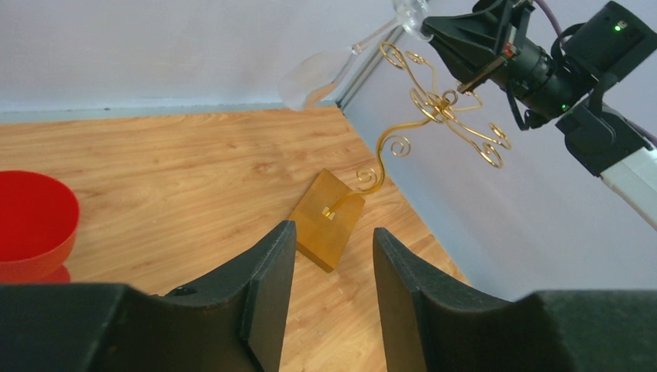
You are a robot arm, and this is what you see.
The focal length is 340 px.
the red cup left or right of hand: Left
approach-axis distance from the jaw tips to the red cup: 0.090 m
